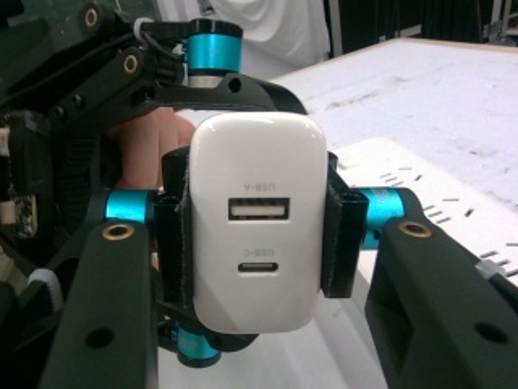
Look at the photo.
To pick up the charger, how wide is it across?
Roughly 0.034 m.
Which sits further from the lens, the charger or the power strip near (505, 240)?
The power strip.
Distance between the power strip near (505, 240) and the charger near (258, 151) please
Roughly 0.149 m.
